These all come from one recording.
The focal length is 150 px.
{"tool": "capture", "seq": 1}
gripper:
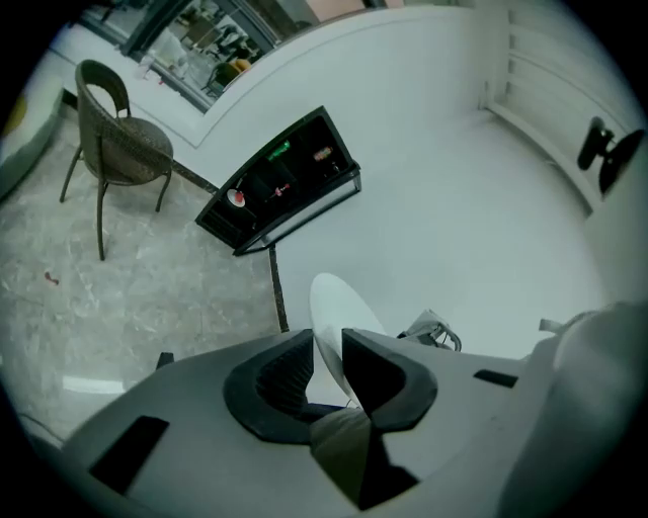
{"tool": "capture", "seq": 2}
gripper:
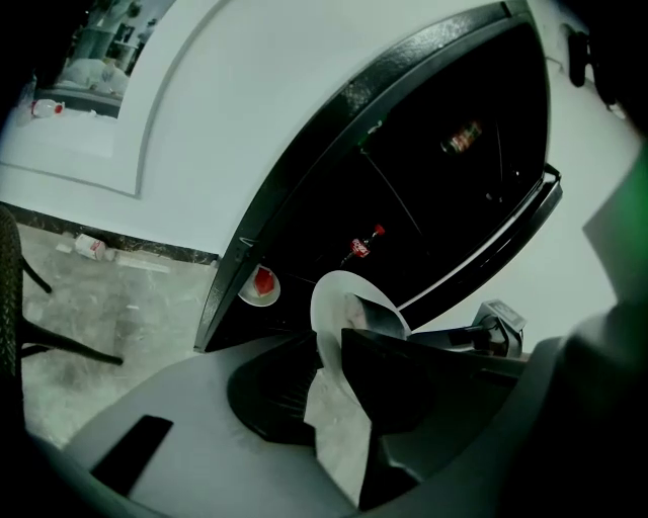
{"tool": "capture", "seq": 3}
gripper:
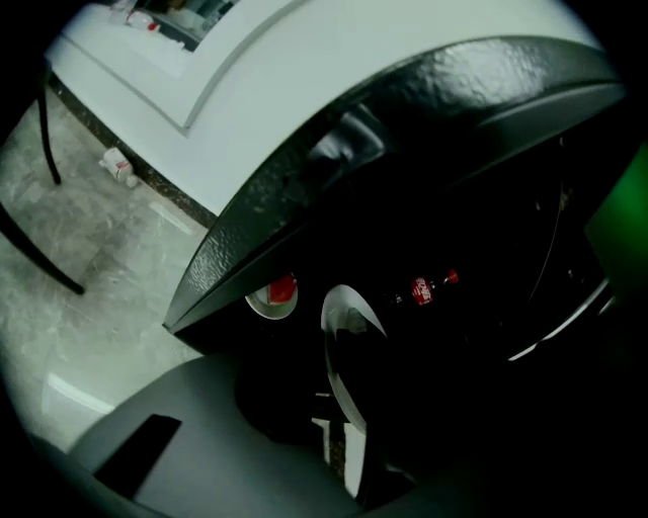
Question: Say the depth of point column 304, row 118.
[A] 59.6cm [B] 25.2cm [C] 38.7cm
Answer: [B] 25.2cm

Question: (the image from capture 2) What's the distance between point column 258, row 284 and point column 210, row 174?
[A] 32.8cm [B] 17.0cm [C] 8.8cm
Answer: [A] 32.8cm

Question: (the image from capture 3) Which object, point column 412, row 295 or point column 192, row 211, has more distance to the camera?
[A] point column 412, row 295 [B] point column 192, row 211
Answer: [B] point column 192, row 211

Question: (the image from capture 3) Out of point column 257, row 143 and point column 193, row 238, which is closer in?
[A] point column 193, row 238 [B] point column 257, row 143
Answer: [B] point column 257, row 143

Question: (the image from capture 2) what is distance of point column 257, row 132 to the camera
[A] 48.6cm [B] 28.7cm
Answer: [B] 28.7cm

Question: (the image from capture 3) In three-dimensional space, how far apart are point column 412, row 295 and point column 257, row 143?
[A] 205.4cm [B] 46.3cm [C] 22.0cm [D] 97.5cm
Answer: [B] 46.3cm

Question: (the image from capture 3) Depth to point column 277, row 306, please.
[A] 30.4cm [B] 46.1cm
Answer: [A] 30.4cm

